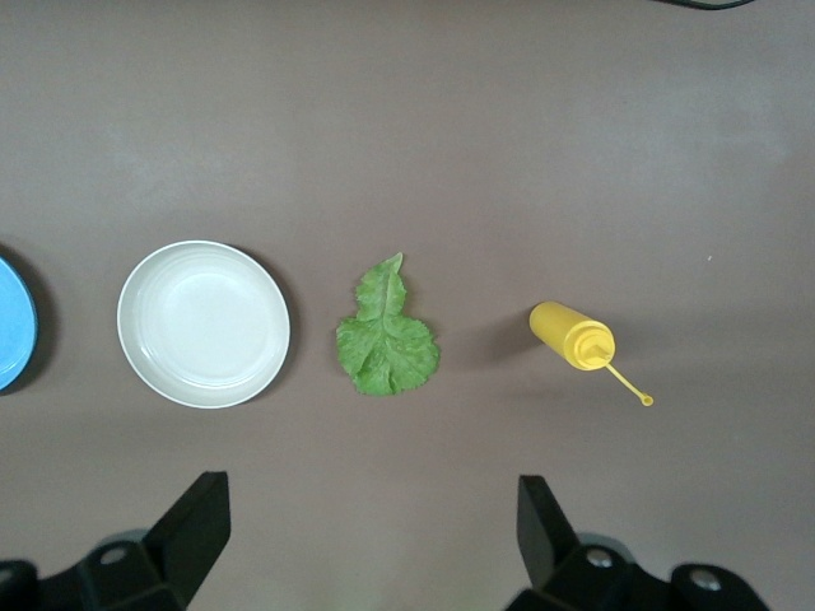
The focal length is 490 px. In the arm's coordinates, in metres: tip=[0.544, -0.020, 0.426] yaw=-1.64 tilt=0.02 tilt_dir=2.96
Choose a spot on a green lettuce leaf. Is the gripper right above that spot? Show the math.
Green lettuce leaf: pixel (386, 349)
Spot straight below the gripper: (398, 309)
Offset right in the picture ≈ -0.016 m
Offset up in the picture ≈ -0.048 m
Picture right, in the arm's axes = (cos(yaw), sin(yaw)) = (cos(-1.64), sin(-1.64)) = (-0.069, -0.998)
Picture up, in the arm's axes = (-sin(yaw), cos(yaw)) = (0.998, -0.069)
Move = offset right * picture right + offset up * picture up = -0.016 * (-0.069, -0.998) + (-0.048) * (0.998, -0.069) = (-0.047, 0.019) m
Target = tip + move = (0.544, -0.020) + (-0.047, 0.019) = (0.497, -0.001) m
Length of the move = sqrt((-0.047)^2 + 0.019^2) = 0.051 m
Lined up (within 0.02 m)? 0.051 >= 0.02, so no
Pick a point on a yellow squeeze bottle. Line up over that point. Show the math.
Yellow squeeze bottle: pixel (578, 337)
Spot straight below the gripper: (398, 309)
Offset right in the picture ≈ 0.165 m
Offset up in the picture ≈ -0.011 m
Picture right, in the arm's axes = (cos(yaw), sin(yaw)) = (cos(-1.64), sin(-1.64)) = (-0.069, -0.998)
Picture up, in the arm's axes = (-sin(yaw), cos(yaw)) = (0.998, -0.069)
Move = offset right * picture right + offset up * picture up = 0.165 * (-0.069, -0.998) + (-0.011) * (0.998, -0.069) = (-0.022, -0.164) m
Target = tip + move = (0.544, -0.020) + (-0.022, -0.164) = (0.522, -0.184) m
Length of the move = sqrt((-0.022)^2 + (-0.164)^2) = 0.165 m
Lined up before moving (within 0.02 m)? 0.165 >= 0.02, so no
